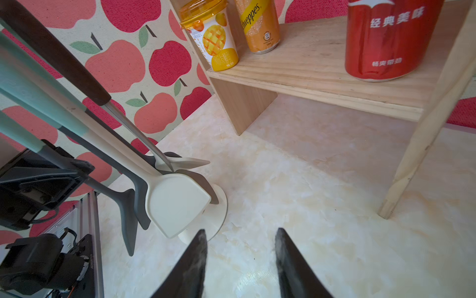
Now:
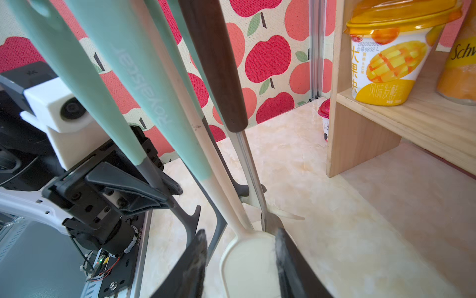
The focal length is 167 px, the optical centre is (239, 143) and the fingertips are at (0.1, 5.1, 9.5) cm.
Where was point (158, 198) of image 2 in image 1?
[70, 174]
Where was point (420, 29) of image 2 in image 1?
[210, 17]
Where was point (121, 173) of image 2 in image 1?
[32, 169]
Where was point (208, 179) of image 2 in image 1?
[87, 133]
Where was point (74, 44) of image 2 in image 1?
out of view
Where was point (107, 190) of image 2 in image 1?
[23, 186]
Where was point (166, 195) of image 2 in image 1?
[77, 170]
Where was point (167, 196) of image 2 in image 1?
[78, 170]
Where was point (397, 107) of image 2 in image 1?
[234, 67]
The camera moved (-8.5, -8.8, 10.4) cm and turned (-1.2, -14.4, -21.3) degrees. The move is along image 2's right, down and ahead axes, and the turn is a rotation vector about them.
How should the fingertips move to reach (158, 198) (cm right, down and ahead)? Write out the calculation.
In image 1: (70, 174)
Lens distortion: small
Without the rotation = (70, 174) rotated by (1.2, 14.4, 21.3) degrees = (139, 120)
Parallax in y = 120 - 198 = -78 px
Pixels from centre = 120 - 143 = -23 px
Depth = (focal length * move down - pixels from centre * move ahead) / parallax = (167 * (-8.8) - (-23) * 10.4) / (-78) = (-1469.6 - (-239.2)) / (-78) = -1230.4 / (-78) = 15.8 cm
Right of the camera ≈ -7.6 cm
Down from the camera ≈ 4.9 cm
Offset = (right, down, depth) - fingertips = (-7.6, 4.9, 15.8) - (0.1, 5.1, 9.5) = (-7.7, -0.2, 6.3) cm
Between the fingers? no
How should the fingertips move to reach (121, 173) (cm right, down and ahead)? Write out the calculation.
In image 1: (32, 169)
Lens distortion: small
Without the rotation = (32, 169) rotated by (1.2, 14.4, 21.3) degrees = (118, 107)
Parallax in y = 107 - 173 = -66 px
Pixels from centre = 107 - 143 = -36 px
Depth = (focal length * move down - pixels from centre * move ahead) / parallax = (167 * (-8.8) - (-36) * 10.4) / (-66) = (-1469.6 - (-374.4)) / (-66) = -1095.2 / (-66) = 16.6 cm
Right of the camera ≈ -11.8 cm
Down from the camera ≈ 2.8 cm
Offset = (right, down, depth) - fingertips = (-11.8, 2.8, 16.6) - (0.1, 5.1, 9.5) = (-11.9, -2.3, 7.1) cm
Between the fingers? no
